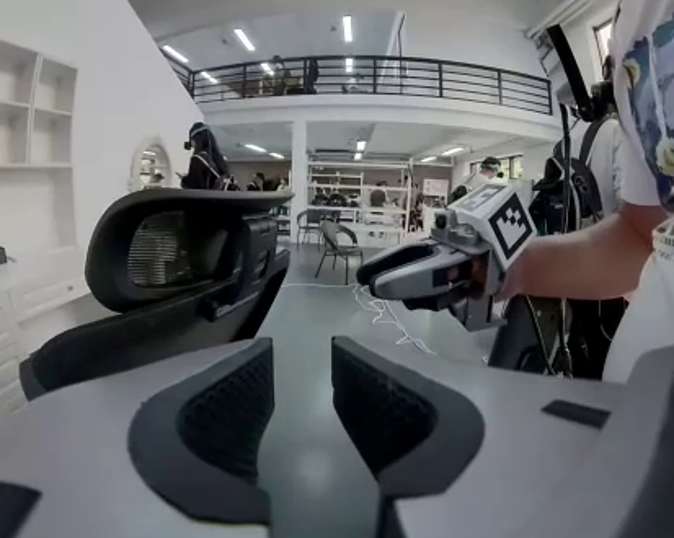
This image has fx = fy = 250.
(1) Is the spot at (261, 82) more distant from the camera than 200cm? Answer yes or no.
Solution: Yes.
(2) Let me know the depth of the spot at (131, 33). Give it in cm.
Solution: 98.9
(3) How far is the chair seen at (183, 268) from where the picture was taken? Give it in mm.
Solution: 288
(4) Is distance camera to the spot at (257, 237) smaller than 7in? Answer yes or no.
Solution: No.
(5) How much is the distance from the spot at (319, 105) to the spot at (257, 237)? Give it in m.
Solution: 4.565
